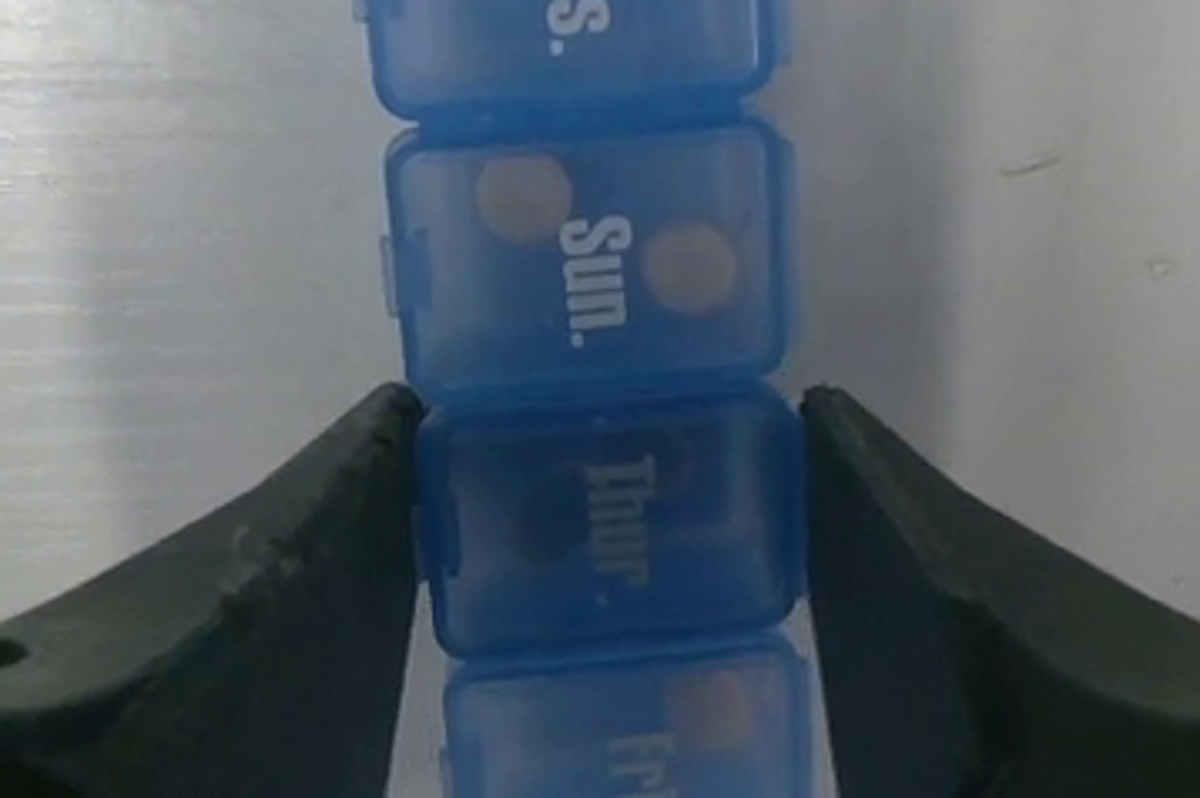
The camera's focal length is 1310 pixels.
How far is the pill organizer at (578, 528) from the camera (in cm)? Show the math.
Actual span: about 3.8 cm
Edge pixels: (424, 538), (798, 507)
Apparent span = sqrt((798 - 424)^2 + (538 - 507)^2) = 375 px
Distance from the camera = focal length * actual span / apparent span = 1310 * 3.8 / 375 = 13.3 cm
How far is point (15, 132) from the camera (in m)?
0.14
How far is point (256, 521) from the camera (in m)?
0.10
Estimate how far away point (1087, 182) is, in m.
0.15
